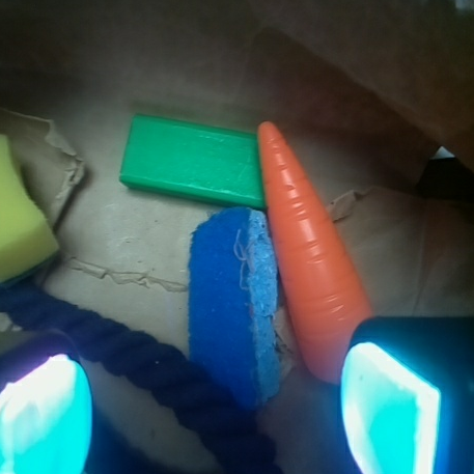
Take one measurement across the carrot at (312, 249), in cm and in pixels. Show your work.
Physical size ≈ 2.3 cm
Opposite edges: (278, 259), (341, 241)
Size in pixels = √((341 − 278)² + (259 − 241)²) = 66 px
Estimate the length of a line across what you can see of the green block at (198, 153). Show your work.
Physical size ≈ 3.1 cm
Opposite edges: (191, 198), (203, 125)
Size in pixels = √((203 − 191)² + (198 − 125)²) = 74 px
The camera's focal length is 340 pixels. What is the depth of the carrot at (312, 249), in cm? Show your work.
Depth = focal length × physical size ÷ size in pixels = 340 × 2.3 ÷ 66 = 11.8 cm
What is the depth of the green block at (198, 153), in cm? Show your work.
Depth = focal length × physical size ÷ size in pixels = 340 × 3.1 ÷ 74 = 14.2 cm
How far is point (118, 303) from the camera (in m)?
0.144
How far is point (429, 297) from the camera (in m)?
0.132
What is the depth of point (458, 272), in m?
0.124
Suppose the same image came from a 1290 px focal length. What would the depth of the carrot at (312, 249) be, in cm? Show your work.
Depth = focal length × physical size ÷ size in pixels = 1290 × 2.3 ÷ 66 = 45.0 cm
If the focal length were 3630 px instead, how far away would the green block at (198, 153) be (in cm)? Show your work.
Depth = focal length × physical size ÷ size in pixels = 3630 × 3.1 ÷ 74 = 152.1 cm
